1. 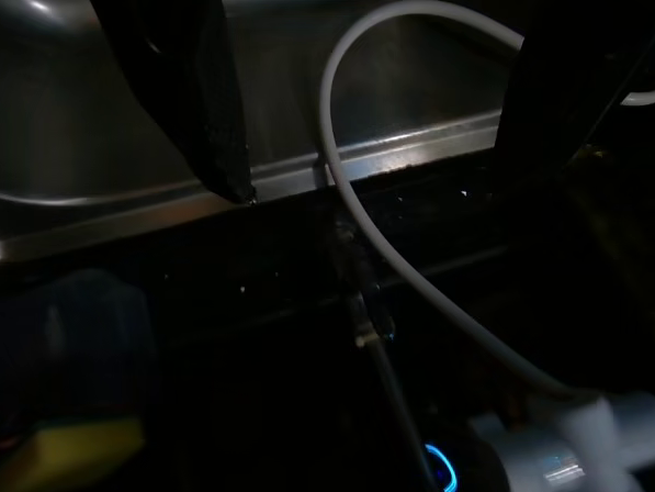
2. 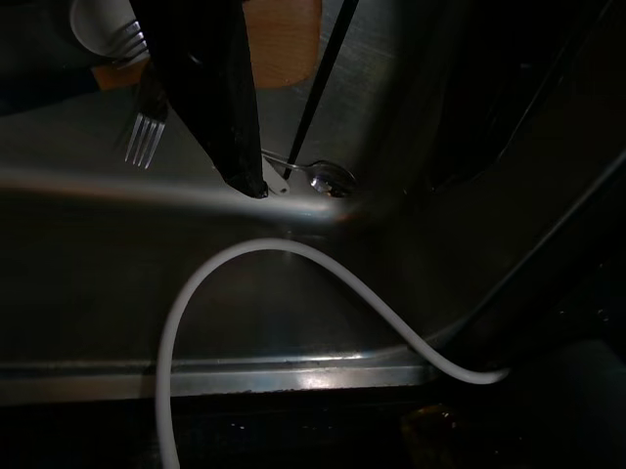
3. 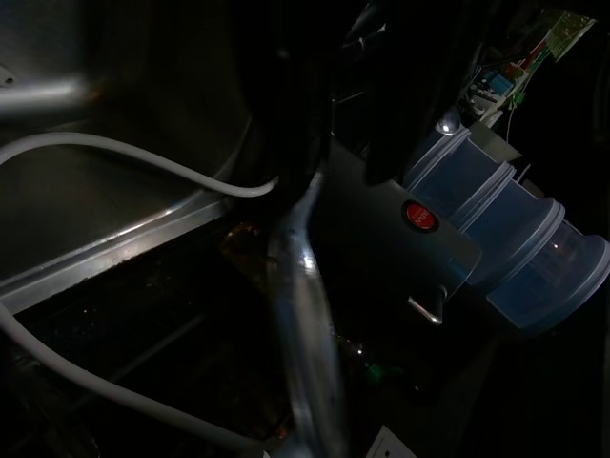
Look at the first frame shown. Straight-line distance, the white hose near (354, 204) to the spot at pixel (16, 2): 29 cm.
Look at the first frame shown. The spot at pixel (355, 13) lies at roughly 38 cm from the camera.
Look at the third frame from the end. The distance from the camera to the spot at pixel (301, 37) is 37 cm.
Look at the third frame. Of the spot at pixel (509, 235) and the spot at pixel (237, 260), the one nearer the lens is the spot at pixel (237, 260).
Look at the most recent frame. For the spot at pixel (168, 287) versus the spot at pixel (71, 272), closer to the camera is the spot at pixel (71, 272).
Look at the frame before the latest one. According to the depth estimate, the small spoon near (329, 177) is 44 cm from the camera.
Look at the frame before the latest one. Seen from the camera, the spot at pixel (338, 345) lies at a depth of 36 cm.
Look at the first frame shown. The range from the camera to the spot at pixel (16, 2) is 32 cm.
